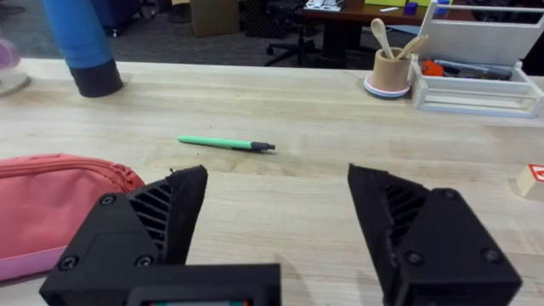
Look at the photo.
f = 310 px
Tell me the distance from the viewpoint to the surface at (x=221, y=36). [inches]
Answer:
about 127.2 in
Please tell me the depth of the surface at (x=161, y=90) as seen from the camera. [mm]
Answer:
about 571 mm
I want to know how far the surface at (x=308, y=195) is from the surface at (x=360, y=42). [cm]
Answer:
about 244.4 cm
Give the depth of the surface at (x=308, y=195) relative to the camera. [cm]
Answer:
about 37.7 cm
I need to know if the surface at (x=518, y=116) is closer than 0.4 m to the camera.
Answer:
no
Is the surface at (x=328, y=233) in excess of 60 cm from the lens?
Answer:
no
